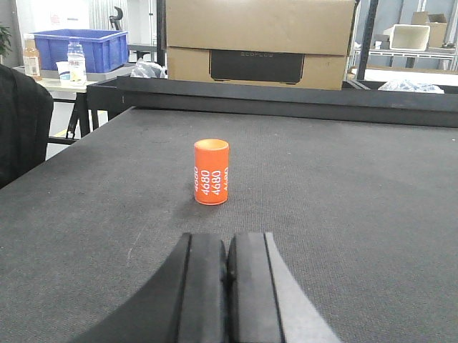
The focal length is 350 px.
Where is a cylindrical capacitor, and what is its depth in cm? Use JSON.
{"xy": [212, 171], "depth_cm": 44.4}
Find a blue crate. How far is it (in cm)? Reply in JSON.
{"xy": [107, 52], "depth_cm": 153.3}
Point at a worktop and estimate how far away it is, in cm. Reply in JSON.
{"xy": [343, 214], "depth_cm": 46.0}
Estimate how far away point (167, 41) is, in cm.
89.5
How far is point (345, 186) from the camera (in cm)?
54.1
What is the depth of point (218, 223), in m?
0.42
